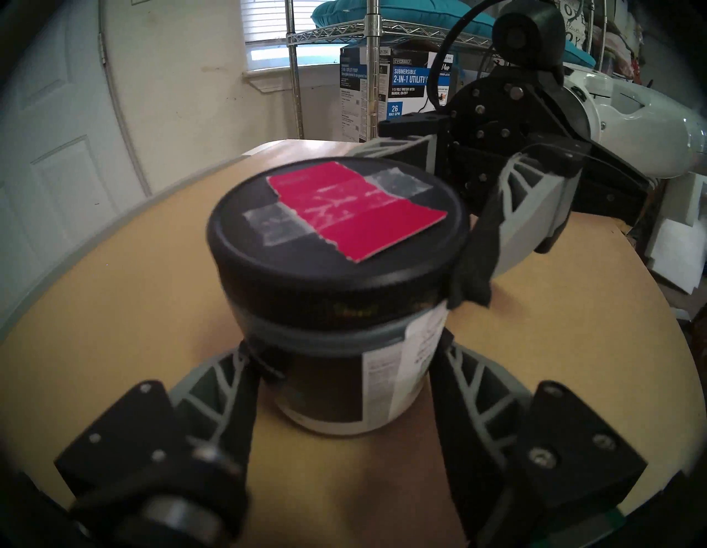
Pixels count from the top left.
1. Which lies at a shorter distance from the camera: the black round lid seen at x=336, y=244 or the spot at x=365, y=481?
The nearer one is the black round lid seen at x=336, y=244.
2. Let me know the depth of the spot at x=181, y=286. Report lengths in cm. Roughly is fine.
16 cm from the camera.
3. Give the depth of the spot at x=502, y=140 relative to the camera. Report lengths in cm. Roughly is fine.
It's about 13 cm away.
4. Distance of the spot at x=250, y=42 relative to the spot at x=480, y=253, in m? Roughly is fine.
Around 1.12 m, point to point.
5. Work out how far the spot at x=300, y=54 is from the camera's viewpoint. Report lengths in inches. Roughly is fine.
About 31 in.
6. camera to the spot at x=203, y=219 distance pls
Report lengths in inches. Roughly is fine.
Depth: 9 in.
